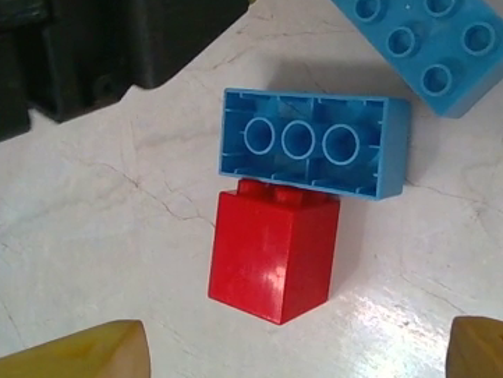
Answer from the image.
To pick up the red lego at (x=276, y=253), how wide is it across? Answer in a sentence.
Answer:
The breadth of the red lego at (x=276, y=253) is about 4.3 centimetres.
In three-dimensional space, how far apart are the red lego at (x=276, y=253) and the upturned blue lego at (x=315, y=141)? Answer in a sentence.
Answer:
The direct distance between the red lego at (x=276, y=253) and the upturned blue lego at (x=315, y=141) works out to 3.8 centimetres.
